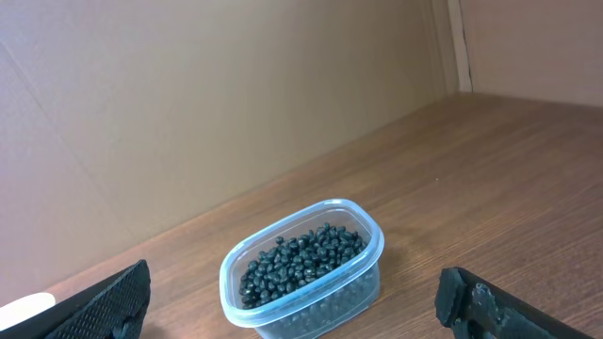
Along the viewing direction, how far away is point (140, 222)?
0.607 meters
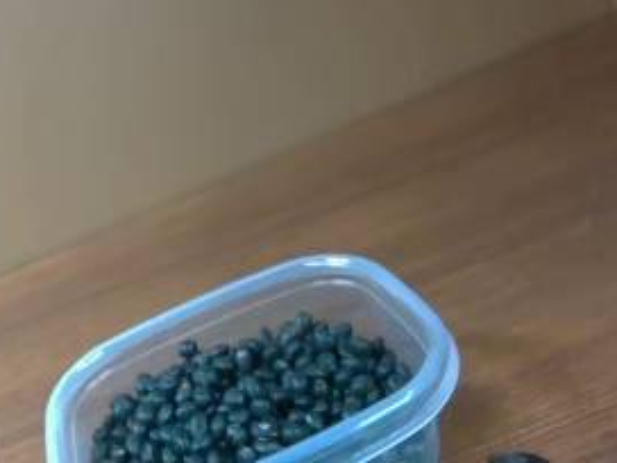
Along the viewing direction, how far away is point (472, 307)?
0.413 meters
